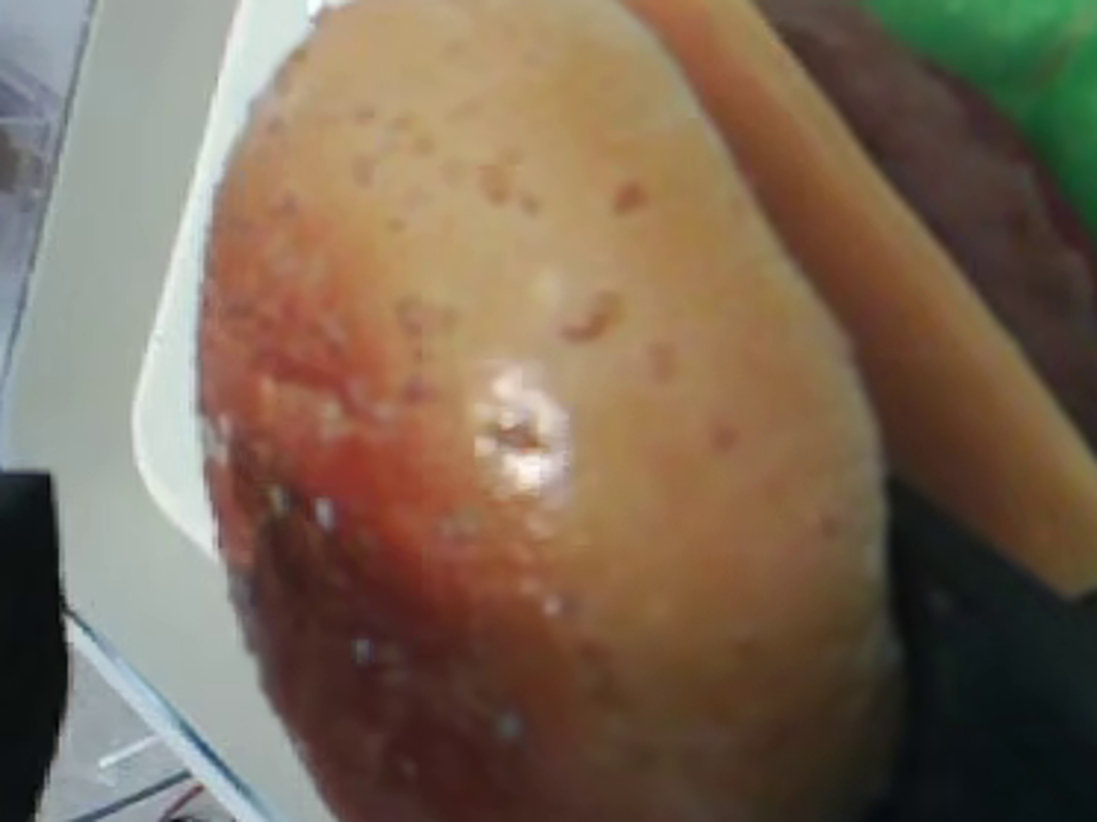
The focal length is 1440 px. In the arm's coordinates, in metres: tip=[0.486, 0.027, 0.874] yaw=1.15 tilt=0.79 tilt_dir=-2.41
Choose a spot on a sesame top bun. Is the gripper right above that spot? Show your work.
Sesame top bun: pixel (517, 458)
Where the gripper would land: (430, 562)
Error right in the image ≈ 0.025 m
Error up in the image ≈ 0.015 m
Image right, in the arm's axes = (cos(yaw), sin(yaw)) = (cos(1.15), sin(1.15)) = (0.408, 0.913)
Image up, in the arm's axes = (-sin(yaw), cos(yaw)) = (-0.913, 0.408)
Move = error right × image right + error up × image up = 0.025 × (0.408, 0.913) + 0.015 × (-0.913, 0.408) = (-0.003, 0.029) m
Target = tip + move = (0.486, 0.027) + (-0.003, 0.029) = (0.483, 0.056) m
Distance to move = √((-0.003)² + 0.029²) = 0.029 m
Lined up (within 0.02 m)? 0.029 ≥ 0.02, so no
